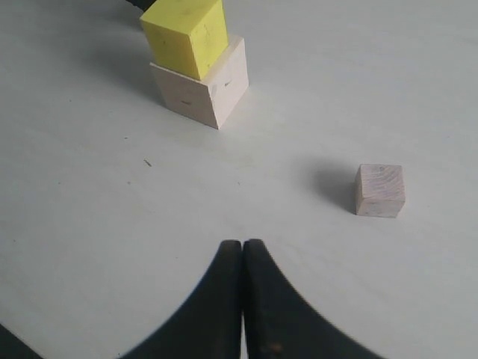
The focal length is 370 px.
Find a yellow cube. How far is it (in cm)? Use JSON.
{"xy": [184, 30], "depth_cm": 34.9}
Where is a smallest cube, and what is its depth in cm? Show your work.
Location: (381, 187)
Opposite edges: (380, 164), (380, 216)
Apparent span = 216 - 164 = 52 px
Real span ≈ 5.2 cm
Distance from the camera = focal length * real span / apparent span = 370 * 5.2 / 52 = 37.0 cm
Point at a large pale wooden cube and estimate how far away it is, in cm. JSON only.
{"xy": [208, 100], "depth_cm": 41.6}
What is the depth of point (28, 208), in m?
0.434
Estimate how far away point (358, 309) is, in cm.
33.8
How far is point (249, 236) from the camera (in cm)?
38.5
